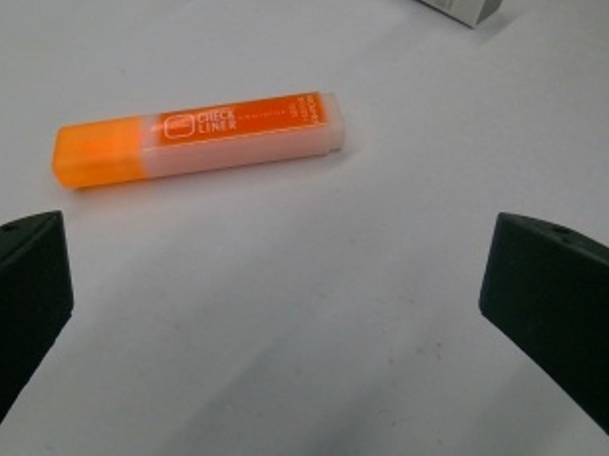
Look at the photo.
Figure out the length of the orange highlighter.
Roughly 4.5 inches.

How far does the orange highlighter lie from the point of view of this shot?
That's 6.7 inches.

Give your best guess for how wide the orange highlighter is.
About 1.0 inches.

